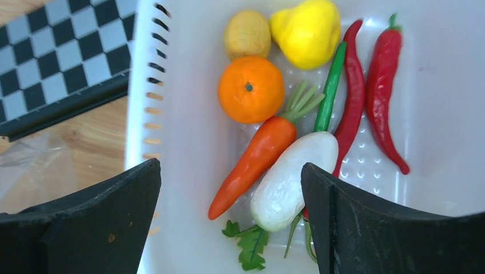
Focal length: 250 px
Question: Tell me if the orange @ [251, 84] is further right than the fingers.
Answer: yep

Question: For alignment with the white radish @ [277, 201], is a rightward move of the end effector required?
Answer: yep

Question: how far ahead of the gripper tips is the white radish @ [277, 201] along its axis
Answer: 1.0 inches

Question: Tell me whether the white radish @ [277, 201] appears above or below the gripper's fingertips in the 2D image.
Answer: below

